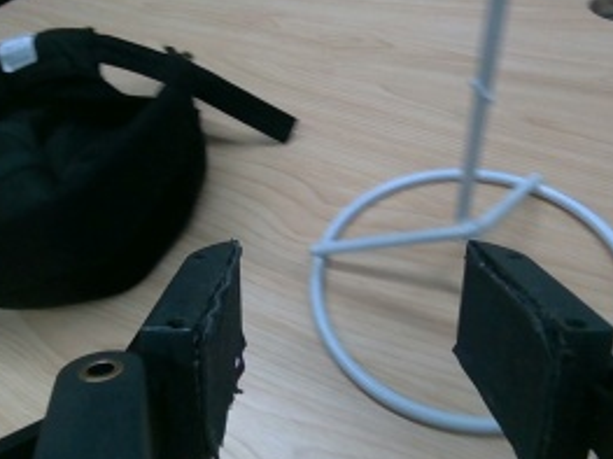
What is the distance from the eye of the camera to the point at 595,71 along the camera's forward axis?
12.29 inches

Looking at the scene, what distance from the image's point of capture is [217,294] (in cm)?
8.3

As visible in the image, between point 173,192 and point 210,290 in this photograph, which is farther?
point 173,192

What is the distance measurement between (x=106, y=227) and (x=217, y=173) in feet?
0.28

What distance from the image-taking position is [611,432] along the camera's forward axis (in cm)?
6.7

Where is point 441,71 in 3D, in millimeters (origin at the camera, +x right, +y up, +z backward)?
(89, 104, -335)

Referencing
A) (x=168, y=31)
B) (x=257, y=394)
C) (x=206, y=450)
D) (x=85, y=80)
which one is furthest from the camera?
(x=168, y=31)

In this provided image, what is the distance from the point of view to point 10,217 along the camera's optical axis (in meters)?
0.20

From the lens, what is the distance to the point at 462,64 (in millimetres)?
337

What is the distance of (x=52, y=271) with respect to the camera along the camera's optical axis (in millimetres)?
221

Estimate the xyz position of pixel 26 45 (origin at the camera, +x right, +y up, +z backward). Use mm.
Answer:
(-173, 114, -315)

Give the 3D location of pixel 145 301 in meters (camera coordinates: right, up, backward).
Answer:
(-0.075, -0.034, -0.235)

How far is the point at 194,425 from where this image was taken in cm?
7.2

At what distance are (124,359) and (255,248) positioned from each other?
0.591ft

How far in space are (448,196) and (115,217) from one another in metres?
0.16

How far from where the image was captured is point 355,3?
42.0cm

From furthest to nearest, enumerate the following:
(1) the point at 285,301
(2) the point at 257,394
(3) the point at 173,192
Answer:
(3) the point at 173,192 → (1) the point at 285,301 → (2) the point at 257,394

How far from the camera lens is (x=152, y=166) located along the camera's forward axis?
9.27 inches

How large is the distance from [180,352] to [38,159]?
10.39 inches

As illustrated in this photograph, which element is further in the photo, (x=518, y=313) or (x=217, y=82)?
(x=217, y=82)

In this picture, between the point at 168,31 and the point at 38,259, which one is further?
the point at 168,31

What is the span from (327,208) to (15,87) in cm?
22.0

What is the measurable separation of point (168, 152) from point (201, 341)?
187mm
